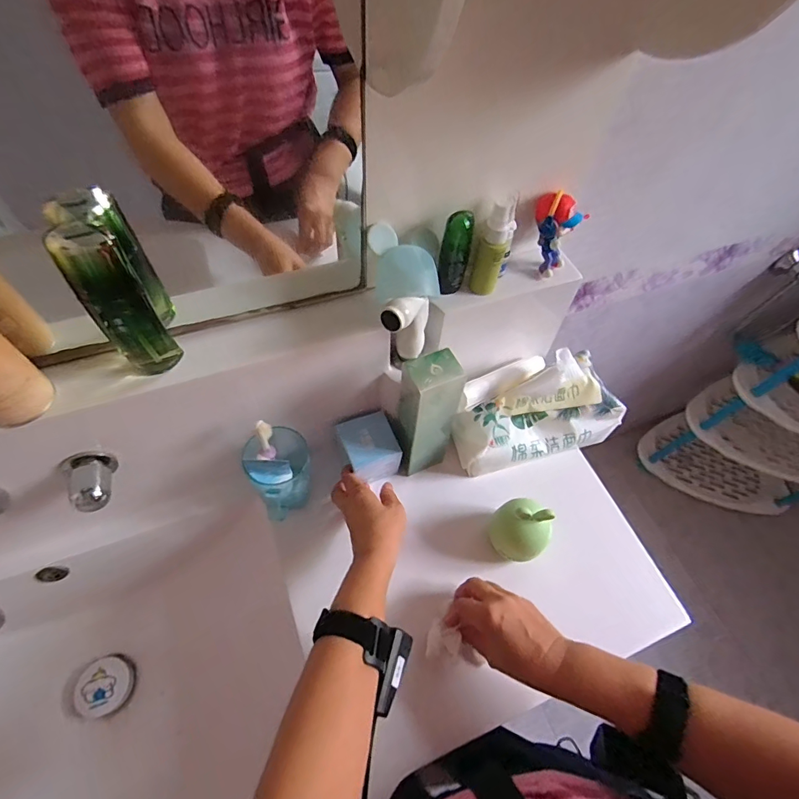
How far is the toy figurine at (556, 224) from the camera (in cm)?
47.3
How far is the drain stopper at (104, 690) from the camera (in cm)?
54.2
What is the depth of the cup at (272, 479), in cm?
50.6
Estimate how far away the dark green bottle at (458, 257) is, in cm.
44.8
